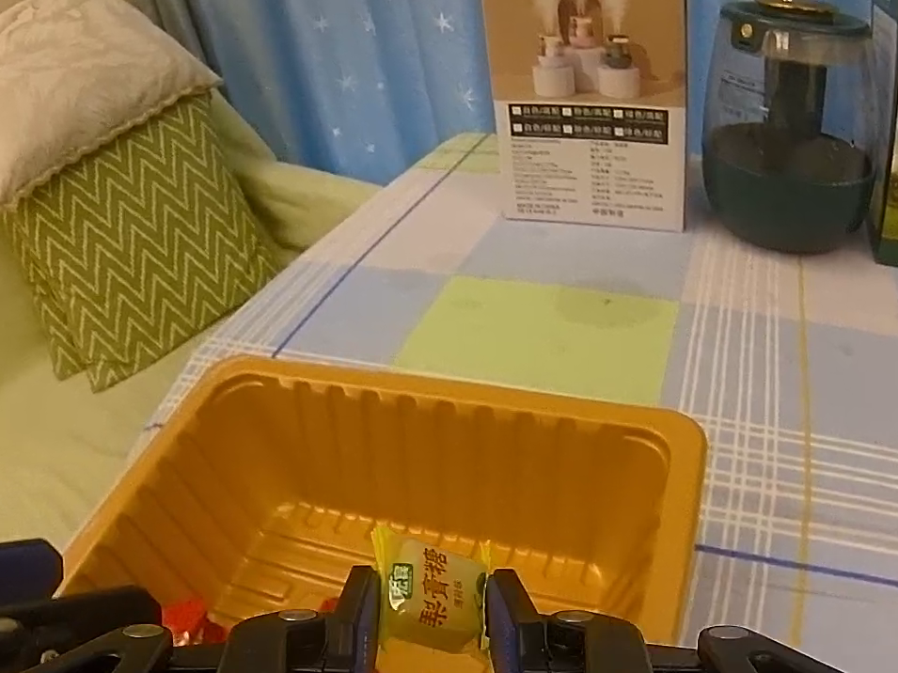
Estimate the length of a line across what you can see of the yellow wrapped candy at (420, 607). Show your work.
Physical size: about 2.1 cm
Endpoints: (412, 643), (436, 547)
Apparent size = sqrt((436 - 412)^2 + (643 - 547)^2) = 99 px
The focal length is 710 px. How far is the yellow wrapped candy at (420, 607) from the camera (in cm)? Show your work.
Depth = focal length * physical size / apparent size = 710 * 2.1 / 99 = 15.1 cm
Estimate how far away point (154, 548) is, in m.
0.27
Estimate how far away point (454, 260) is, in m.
0.47
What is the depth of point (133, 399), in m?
0.99
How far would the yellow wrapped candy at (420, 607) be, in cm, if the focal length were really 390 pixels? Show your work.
Depth = focal length * physical size / apparent size = 390 * 2.1 / 99 = 8.3 cm
